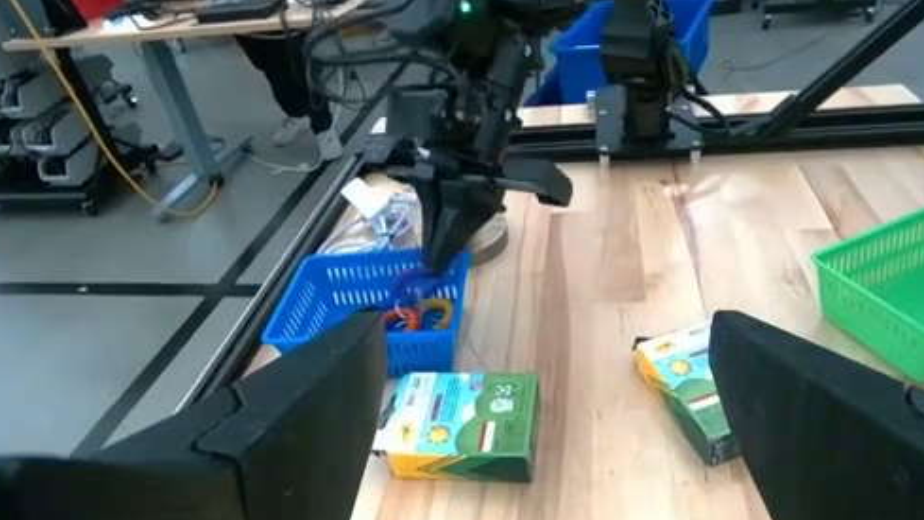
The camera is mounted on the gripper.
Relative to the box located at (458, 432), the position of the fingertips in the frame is higher.
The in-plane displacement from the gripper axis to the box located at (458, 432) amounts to 3.8 centimeters to the left and 20.6 centimeters down.
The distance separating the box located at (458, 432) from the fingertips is 32.0 centimeters.
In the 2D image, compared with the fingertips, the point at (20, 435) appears lower.
